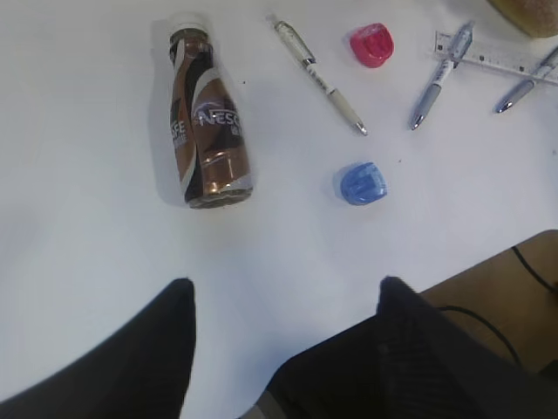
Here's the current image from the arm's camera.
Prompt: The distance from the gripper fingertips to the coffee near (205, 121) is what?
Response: 9.4 in

